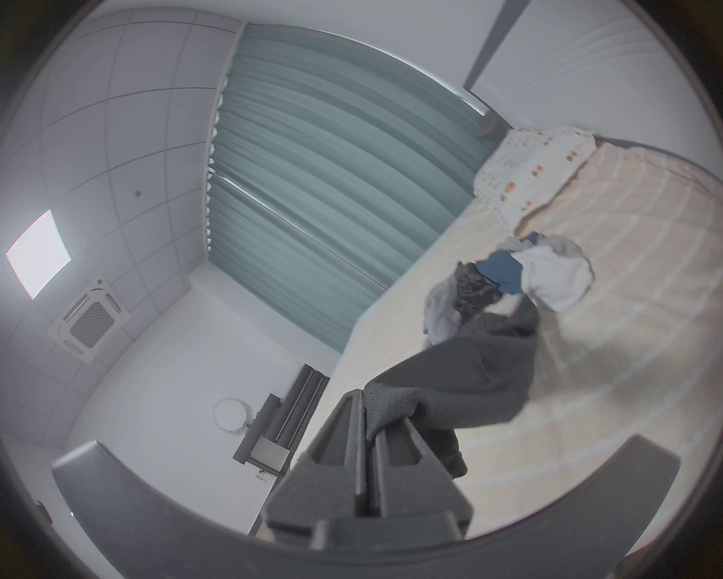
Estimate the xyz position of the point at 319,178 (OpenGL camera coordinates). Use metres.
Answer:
(-0.365, 0.977, -1.555)

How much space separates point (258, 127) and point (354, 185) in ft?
3.680

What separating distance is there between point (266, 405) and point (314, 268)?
1.897m

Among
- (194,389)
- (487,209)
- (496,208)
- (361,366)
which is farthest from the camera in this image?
(194,389)

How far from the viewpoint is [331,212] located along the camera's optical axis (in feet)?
5.665

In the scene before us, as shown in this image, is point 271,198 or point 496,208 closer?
point 496,208

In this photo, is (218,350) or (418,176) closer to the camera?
(418,176)

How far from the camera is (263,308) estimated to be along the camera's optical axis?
9.656 ft

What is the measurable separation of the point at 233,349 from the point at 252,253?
1528 millimetres

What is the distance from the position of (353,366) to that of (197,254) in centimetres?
306.6

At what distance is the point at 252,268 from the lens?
2582 mm

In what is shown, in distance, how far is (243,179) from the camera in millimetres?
1746

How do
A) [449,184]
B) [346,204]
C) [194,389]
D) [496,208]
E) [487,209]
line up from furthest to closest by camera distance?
[194,389] > [346,204] > [449,184] > [487,209] > [496,208]

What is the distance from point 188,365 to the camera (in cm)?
217.0

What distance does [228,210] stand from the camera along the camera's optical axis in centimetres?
206.2

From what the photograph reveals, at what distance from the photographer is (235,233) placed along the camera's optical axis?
89.32 inches

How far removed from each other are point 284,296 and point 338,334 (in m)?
0.980

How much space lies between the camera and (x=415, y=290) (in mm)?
1088

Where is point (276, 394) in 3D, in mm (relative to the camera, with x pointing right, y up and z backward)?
(-1279, -1582, -2586)

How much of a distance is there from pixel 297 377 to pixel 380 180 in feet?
8.901

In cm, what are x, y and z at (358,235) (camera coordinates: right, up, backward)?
(-2.1, 51.0, -179.6)

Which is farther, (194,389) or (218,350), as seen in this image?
(218,350)

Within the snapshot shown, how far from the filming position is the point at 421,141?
1.168m
